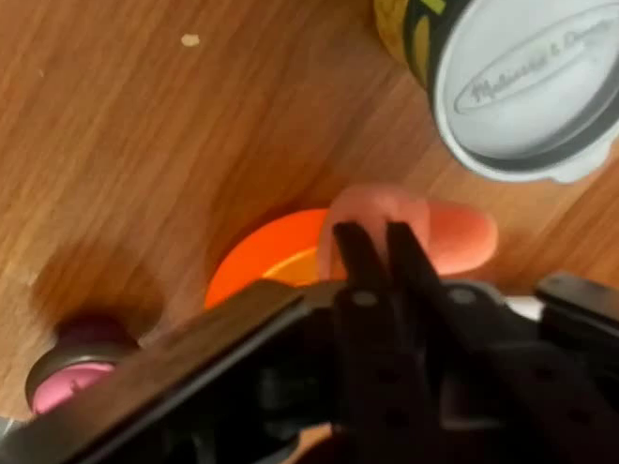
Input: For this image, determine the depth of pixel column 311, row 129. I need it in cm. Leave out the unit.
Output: 24.3
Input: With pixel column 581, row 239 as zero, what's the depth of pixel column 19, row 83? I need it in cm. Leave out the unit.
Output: -9.7
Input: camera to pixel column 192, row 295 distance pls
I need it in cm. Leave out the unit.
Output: 27.5
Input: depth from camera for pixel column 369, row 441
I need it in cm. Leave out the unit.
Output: 8.5
